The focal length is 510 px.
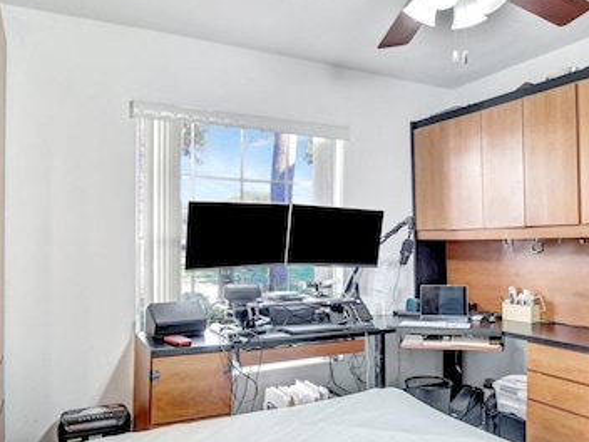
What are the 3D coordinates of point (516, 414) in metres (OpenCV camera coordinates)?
(1.37, 1.20, 2.97)

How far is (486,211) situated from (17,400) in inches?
116

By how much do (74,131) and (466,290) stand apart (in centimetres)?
264

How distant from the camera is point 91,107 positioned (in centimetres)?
303

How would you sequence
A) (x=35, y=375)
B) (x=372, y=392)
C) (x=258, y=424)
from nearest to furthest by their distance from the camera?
(x=258, y=424) → (x=372, y=392) → (x=35, y=375)

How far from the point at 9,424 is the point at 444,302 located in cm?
270

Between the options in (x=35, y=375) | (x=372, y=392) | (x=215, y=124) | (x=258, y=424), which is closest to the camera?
(x=258, y=424)

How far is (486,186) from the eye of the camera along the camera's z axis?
3.32 metres

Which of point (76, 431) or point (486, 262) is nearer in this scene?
point (76, 431)

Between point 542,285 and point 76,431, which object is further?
point 542,285

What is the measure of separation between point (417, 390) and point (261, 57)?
2465 millimetres

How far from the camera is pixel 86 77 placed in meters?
3.04

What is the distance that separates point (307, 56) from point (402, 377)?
7.93 ft

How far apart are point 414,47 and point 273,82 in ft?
3.05

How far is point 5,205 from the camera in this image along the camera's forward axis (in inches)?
110

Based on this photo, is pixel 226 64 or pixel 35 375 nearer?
pixel 35 375

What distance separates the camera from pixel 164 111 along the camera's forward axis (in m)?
3.16

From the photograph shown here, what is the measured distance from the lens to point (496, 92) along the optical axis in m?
3.73

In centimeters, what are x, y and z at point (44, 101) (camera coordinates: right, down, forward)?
(-132, -62, 293)

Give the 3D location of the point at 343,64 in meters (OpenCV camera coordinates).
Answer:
(0.36, -1.07, 3.66)

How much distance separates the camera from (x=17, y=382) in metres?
2.74

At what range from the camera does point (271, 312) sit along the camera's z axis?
10.0 feet

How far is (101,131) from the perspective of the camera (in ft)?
10.0
